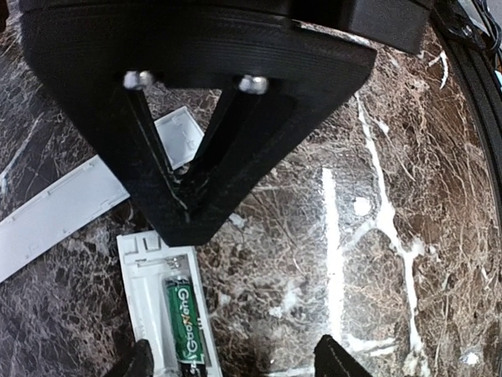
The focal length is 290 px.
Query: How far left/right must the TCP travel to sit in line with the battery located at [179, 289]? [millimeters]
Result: 21 mm left
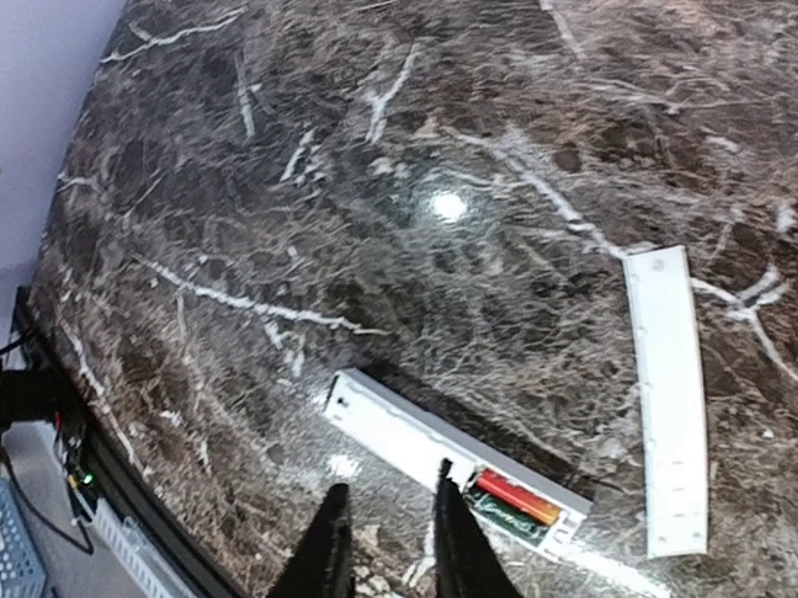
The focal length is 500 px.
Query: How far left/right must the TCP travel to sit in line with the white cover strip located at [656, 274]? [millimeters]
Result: 123 mm right
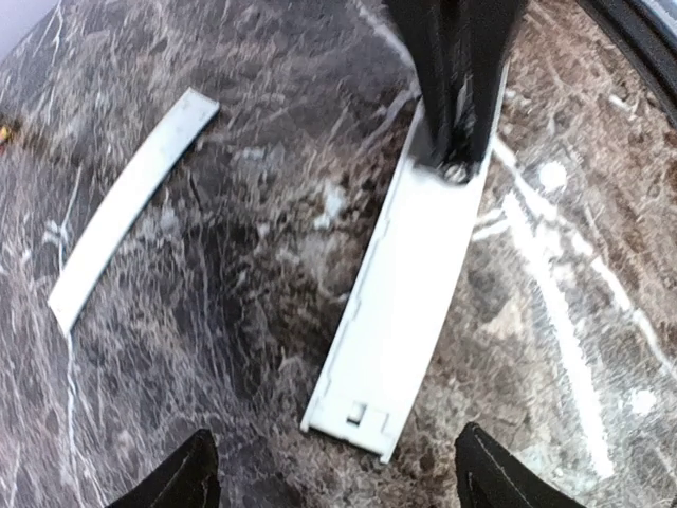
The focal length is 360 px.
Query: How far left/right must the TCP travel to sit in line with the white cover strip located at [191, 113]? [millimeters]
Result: 74 mm left
